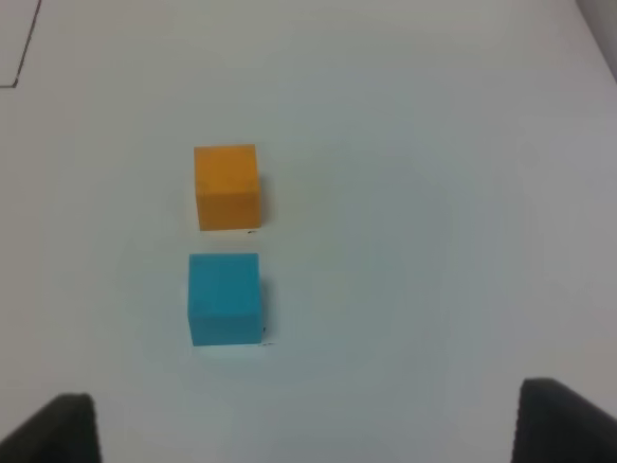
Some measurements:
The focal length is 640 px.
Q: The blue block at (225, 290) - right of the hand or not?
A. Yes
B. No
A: B
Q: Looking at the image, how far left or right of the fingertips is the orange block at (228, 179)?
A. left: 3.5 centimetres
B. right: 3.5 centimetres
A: A
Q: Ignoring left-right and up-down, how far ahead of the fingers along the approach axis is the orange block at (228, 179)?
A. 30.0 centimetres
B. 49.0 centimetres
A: A
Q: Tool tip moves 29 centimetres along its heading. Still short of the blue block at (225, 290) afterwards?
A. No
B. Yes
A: A
